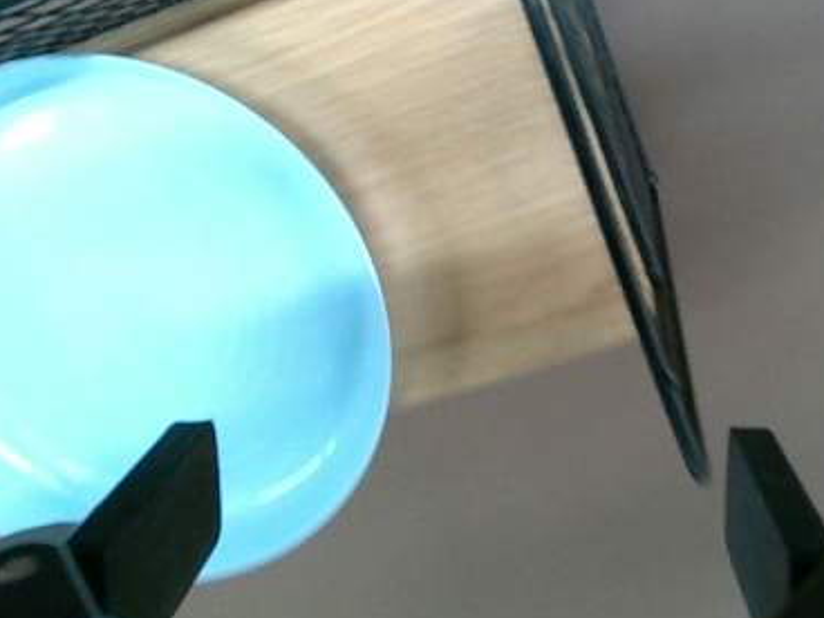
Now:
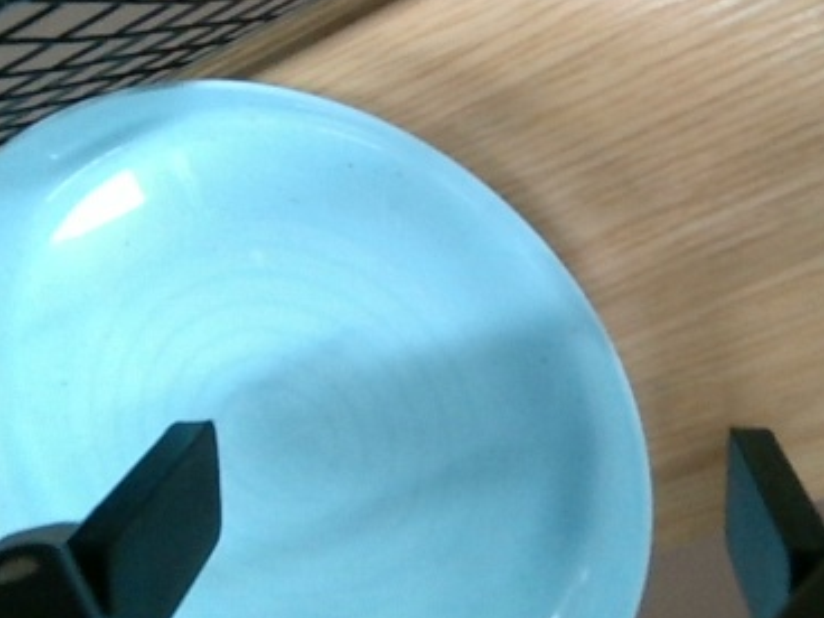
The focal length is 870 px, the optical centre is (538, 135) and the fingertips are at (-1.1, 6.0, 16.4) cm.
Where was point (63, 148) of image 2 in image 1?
out of view
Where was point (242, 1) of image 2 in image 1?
[130, 4]
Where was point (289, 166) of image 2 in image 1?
[159, 120]
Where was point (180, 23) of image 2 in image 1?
[85, 19]
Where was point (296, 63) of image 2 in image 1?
[170, 45]
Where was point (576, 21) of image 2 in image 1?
[366, 35]
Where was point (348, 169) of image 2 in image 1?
[200, 123]
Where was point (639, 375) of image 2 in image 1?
[401, 280]
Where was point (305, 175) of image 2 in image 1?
[171, 127]
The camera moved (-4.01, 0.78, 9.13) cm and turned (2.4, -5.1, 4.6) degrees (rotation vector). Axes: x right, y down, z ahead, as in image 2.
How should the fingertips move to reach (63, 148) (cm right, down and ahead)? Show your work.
In image 1: out of view, so can't triangulate
Depth by eye ≈ 19.7 cm
Right of the camera = (x − centre x) × depth / focal length = (63 − 538) × 19.7 / 870 = -10.8 cm
Down from the camera = (y − centre y) × depth / focal length = (148 − 135) × 19.7 / 870 = 0.3 cm
Offset = (right, down, depth) − fingertips = (-10.8, 0.3, 19.7) − (-1.1, 6.0, 16.4) = (-9.7, -5.7, 3.3) cm
If I closed now, would that point be between the fingertips? no
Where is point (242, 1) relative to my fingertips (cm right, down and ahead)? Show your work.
In image 1: (130, 4)
Lens distortion: small
With the camera's turn undone = (130, 4) rotated by (-2.4, 5.1, -4.6) degrees = (215, 74)
Shift in y = 74 − 1 = 73 px
Pixels from centre = 74 − 135 = -61 px
Depth = (focal length × move down − pixels from centre × move ahead) / shift = (870 × 0.78 − (-61) × 9.13) / 73 = (678.6 − (-556.93)) / 73 = 1235.53 / 73 = 16.9 cm
Right of the camera = (x − centre x) × depth / focal length = (242 − 538) × 16.9 / 870 = -5.7 cm
Down from the camera = (y − centre y) × depth / focal length = (1 − 135) × 16.9 / 870 = -2.6 cm
Offset = (right, down, depth) − fingertips = (-5.7, -2.6, 16.9) − (-1.1, 6.0, 16.4) = (-4.6, -8.6, 0.5) cm
If I closed now, would that point be between the fingertips? no
